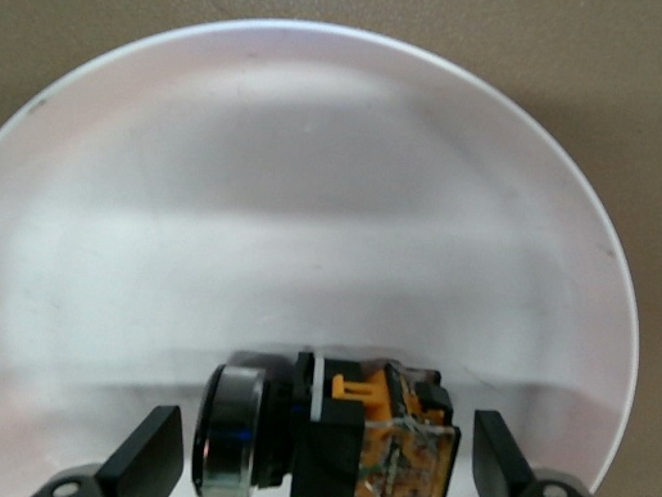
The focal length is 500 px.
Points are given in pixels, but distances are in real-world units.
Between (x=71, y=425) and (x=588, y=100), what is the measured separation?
0.175m

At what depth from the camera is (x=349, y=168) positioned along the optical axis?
129 millimetres

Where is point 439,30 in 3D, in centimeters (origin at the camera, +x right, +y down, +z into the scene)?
(2.7, -5.4, 11.9)

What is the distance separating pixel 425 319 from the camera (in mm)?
142

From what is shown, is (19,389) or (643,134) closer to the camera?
(643,134)

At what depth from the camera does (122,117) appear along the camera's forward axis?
12.3 centimetres

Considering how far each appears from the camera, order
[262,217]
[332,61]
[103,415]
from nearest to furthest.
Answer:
[332,61], [262,217], [103,415]

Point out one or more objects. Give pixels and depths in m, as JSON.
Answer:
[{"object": "pink plate", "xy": [286, 188], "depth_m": 0.132}, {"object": "orange switch", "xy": [338, 438], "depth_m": 0.125}]

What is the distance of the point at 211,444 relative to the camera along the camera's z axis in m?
0.126

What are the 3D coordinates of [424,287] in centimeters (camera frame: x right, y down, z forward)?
(2.6, 1.1, 13.8)

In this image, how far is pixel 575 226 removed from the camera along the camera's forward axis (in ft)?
0.390

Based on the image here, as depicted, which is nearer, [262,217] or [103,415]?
[262,217]

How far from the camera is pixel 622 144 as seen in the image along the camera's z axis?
0.124m

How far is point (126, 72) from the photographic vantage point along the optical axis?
112 millimetres

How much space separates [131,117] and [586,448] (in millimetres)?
151

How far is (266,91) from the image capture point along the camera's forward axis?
121 millimetres

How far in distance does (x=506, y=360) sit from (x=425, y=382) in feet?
0.082

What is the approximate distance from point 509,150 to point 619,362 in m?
0.064
